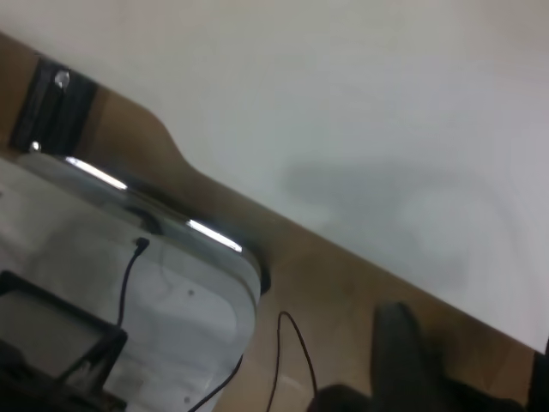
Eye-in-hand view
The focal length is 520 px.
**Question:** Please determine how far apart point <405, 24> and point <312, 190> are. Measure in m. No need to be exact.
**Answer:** The distance is about 0.14m.

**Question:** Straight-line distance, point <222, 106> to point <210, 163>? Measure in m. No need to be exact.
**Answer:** Somewhere around 0.05m.

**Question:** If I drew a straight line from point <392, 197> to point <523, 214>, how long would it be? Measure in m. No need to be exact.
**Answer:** The distance is about 0.10m.

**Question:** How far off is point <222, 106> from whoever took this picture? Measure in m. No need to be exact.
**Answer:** The camera is 0.41m from point <222, 106>.

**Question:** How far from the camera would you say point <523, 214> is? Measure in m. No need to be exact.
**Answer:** That's 0.41m.

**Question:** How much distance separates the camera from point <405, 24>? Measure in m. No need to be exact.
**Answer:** I'd say 0.40m.

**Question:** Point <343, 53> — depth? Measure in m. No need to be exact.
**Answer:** It's 0.40m away.

